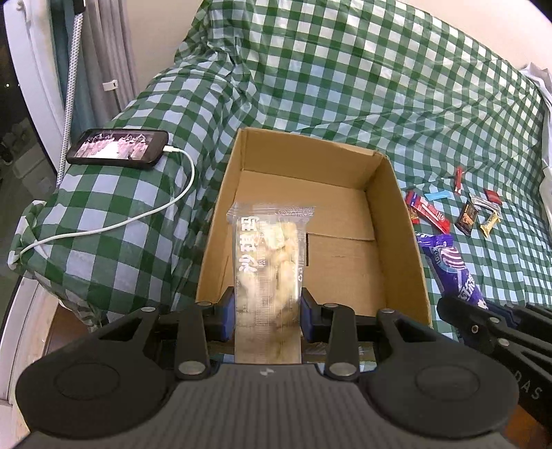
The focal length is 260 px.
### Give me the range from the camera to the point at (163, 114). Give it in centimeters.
37.5 centimeters

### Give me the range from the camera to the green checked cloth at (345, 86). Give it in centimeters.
57.5 centimeters

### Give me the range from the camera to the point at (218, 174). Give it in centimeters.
51.9 centimeters

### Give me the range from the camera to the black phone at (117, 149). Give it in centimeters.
29.9 centimeters

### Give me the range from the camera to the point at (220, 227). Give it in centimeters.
33.4 centimeters

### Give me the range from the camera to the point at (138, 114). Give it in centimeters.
36.6 centimeters

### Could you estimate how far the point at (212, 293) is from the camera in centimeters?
30.3 centimeters

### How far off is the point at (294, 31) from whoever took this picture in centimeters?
50.0 centimeters

